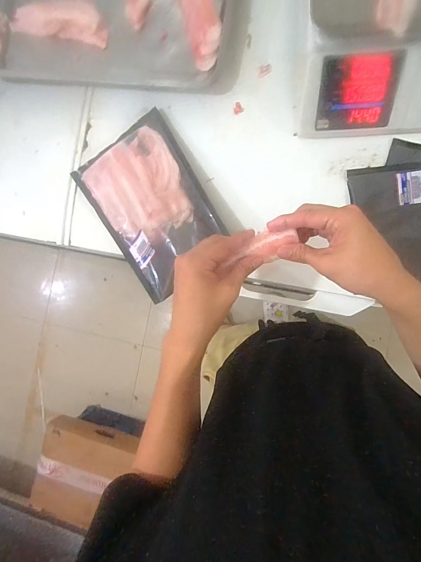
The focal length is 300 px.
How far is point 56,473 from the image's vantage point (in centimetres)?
134.7

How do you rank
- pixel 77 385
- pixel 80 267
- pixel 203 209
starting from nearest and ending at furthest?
pixel 203 209, pixel 80 267, pixel 77 385

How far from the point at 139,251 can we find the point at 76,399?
1663 mm

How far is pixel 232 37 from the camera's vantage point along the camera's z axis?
0.493 m

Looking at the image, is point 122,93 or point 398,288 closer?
point 398,288

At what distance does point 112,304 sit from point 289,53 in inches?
59.26

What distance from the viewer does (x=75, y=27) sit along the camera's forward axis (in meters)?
0.550

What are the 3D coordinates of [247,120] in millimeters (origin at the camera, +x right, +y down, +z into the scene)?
(64, -279, 517)

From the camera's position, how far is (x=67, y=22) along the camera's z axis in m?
0.553

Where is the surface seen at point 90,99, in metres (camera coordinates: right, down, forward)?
(-0.220, -0.333, 0.552)

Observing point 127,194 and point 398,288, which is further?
point 127,194

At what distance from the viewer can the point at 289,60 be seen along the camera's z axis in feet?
1.627

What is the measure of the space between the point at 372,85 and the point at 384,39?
0.054 metres

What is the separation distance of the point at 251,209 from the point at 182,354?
29.7cm

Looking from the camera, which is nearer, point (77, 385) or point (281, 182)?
point (281, 182)

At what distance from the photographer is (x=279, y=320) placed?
4.644ft

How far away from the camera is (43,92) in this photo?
0.565 meters

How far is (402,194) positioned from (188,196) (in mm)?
347

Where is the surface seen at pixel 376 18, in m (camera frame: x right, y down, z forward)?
(0.221, -0.349, 0.390)

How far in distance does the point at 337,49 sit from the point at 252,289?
97.3cm

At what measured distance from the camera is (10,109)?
1.889ft

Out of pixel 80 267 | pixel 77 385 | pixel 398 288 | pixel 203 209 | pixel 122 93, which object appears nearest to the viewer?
pixel 398 288

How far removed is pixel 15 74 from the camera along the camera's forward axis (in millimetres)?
575
